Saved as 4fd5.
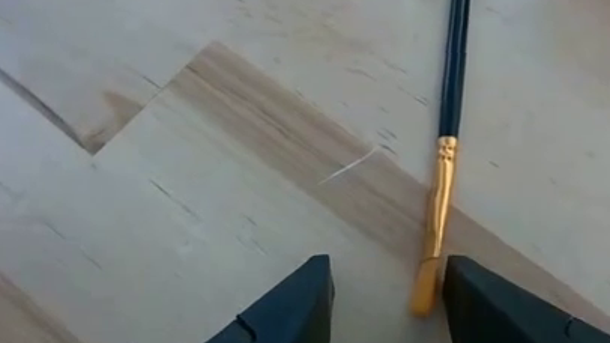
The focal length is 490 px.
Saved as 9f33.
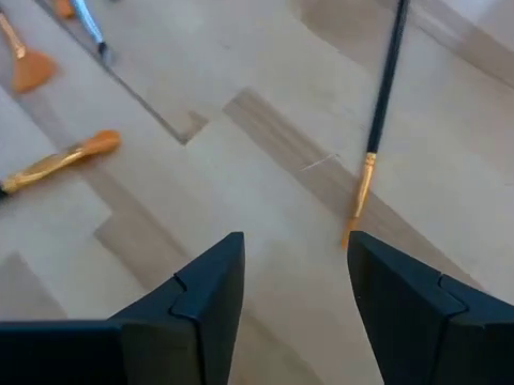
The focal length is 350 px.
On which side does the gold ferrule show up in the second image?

Left.

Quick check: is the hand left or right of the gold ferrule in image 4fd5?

Left.

